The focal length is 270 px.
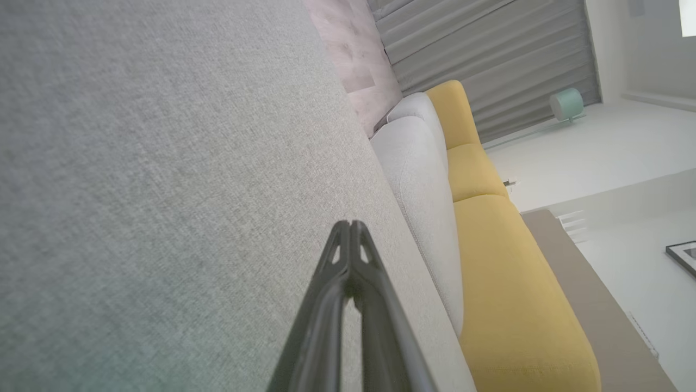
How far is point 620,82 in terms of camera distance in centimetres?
268.3

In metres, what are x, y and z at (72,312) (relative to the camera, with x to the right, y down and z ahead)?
(-0.089, 0.034, 0.080)

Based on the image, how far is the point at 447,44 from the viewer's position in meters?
3.089

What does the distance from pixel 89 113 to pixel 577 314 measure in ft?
4.837

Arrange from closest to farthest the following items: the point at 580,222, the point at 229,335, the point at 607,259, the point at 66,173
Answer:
the point at 66,173
the point at 229,335
the point at 607,259
the point at 580,222

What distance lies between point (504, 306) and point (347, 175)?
0.889 metres

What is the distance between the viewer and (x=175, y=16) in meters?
0.142

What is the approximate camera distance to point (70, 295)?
81 mm

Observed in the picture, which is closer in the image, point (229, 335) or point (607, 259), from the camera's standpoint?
point (229, 335)

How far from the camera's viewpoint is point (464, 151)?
246.8cm

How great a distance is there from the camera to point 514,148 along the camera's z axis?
2847 mm

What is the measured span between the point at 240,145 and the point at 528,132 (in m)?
3.770

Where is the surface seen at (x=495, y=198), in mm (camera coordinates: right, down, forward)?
(868, -55, 1552)

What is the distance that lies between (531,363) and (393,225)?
27.79 inches

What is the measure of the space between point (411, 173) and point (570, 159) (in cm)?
219.0

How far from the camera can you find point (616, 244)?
153.8 cm

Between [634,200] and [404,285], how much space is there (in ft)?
7.071

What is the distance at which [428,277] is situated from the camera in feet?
1.444

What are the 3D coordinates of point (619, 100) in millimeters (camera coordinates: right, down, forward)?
(2977, -1178, 2752)

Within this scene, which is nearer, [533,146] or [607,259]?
[607,259]

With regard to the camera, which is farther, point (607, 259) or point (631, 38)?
point (631, 38)

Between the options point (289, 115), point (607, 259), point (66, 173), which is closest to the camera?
point (66, 173)

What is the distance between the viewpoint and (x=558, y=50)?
280.5cm
